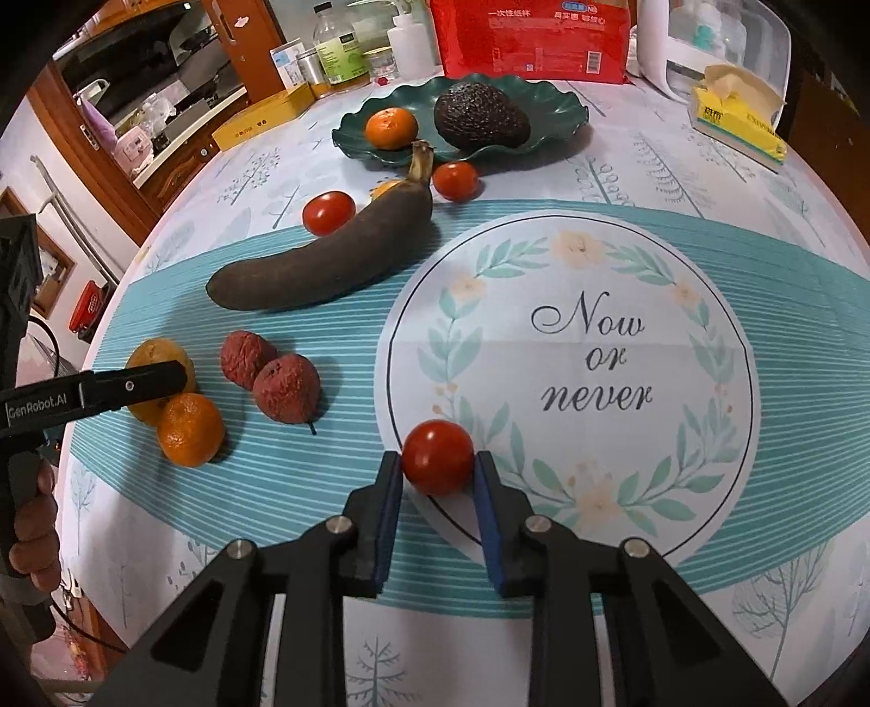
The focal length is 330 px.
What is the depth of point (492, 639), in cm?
9.7
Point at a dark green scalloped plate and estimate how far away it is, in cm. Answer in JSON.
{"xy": [557, 113], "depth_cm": 22.2}
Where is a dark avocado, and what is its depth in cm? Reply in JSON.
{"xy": [476, 113], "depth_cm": 17.6}
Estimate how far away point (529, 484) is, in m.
0.121
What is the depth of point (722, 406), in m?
0.114
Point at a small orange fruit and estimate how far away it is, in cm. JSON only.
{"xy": [191, 430], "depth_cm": 12.7}
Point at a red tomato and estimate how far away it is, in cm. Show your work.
Pixel: (439, 450)
Edges: (437, 419), (437, 495)
Span in pixels = 495 - 419 = 76 px
Real span ≈ 2.6 cm
Depth = focal length × real span / span in pixels = 330 × 2.6 / 76 = 11.3 cm
